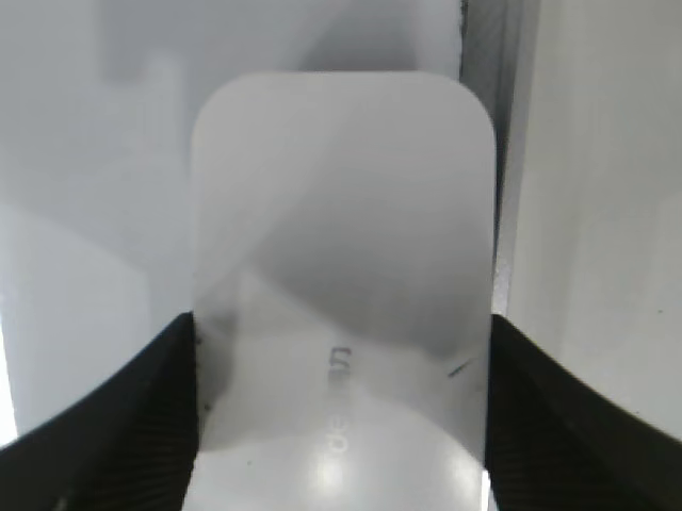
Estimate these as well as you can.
What depth would a depth sensor at the camera report for the spot at x=533, y=180 (inches)? Round it. Say it as you would aloud. Answer: Six inches
Checking: how far is the spot at x=619, y=267 from my camera right now (inches)? Round it. Say it as you would aloud. Answer: Six inches
what is distance of the spot at x=318, y=427 to the camera
[inches] Round it. Say it as you would aloud. Answer: Four inches
Distance of the spot at x=293, y=461 from the lens (inches)? Round it. Say it as you would aloud. Answer: Four inches
